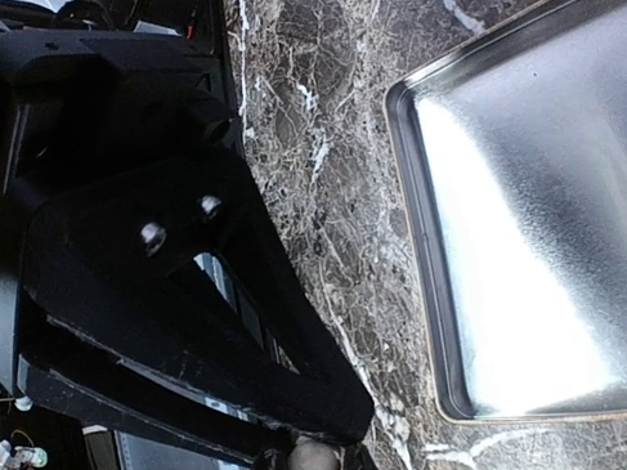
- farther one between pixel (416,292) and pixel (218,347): pixel (416,292)
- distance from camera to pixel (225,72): 38.9 centimeters
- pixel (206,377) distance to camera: 7.9 centimeters
